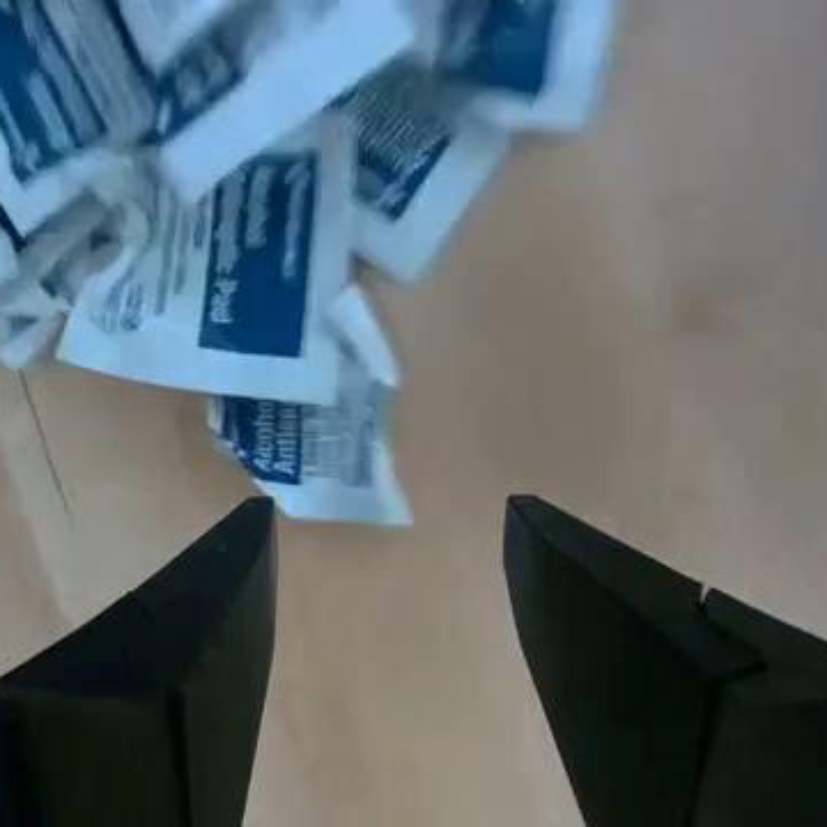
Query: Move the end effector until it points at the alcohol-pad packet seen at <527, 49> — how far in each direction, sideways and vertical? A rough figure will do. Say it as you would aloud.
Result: right by one inch, up by three inches
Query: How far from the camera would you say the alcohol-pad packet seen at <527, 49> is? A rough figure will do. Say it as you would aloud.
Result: five inches
